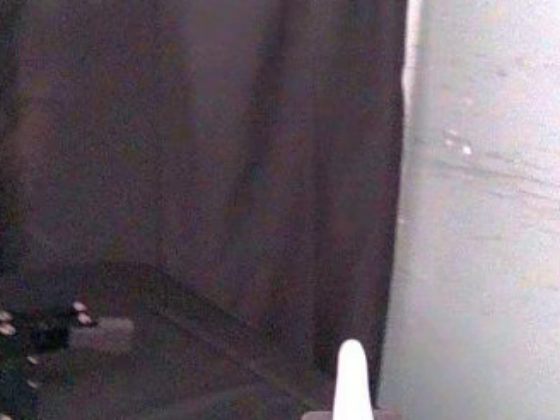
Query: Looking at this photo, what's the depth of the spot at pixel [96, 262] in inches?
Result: 33.5
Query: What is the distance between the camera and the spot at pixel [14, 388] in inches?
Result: 13.2
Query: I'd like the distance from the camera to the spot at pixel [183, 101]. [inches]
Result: 32.5
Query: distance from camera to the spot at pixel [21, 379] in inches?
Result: 13.4
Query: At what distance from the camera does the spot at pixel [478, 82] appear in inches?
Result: 31.6
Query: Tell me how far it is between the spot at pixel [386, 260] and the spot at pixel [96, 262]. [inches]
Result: 14.7
